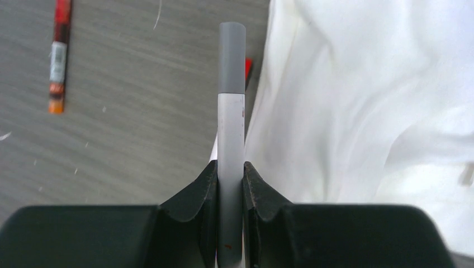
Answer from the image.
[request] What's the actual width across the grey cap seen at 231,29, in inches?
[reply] 0.4
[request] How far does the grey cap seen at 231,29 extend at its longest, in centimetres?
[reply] 3.0
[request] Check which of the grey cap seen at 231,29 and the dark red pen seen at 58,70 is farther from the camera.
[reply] dark red pen
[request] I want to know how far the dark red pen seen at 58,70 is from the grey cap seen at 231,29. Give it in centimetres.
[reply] 17.4
